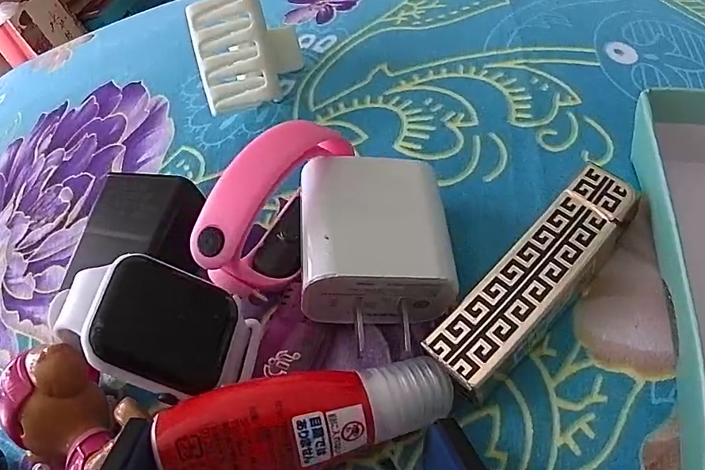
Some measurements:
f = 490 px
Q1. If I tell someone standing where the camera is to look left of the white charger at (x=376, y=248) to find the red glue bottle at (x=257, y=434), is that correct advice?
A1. yes

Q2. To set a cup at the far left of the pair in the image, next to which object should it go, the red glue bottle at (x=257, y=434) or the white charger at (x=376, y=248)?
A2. the red glue bottle

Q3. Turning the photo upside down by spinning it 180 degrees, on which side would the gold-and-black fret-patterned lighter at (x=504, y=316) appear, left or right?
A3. left

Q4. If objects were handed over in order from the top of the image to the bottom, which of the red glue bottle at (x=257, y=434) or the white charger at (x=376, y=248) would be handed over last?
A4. the red glue bottle

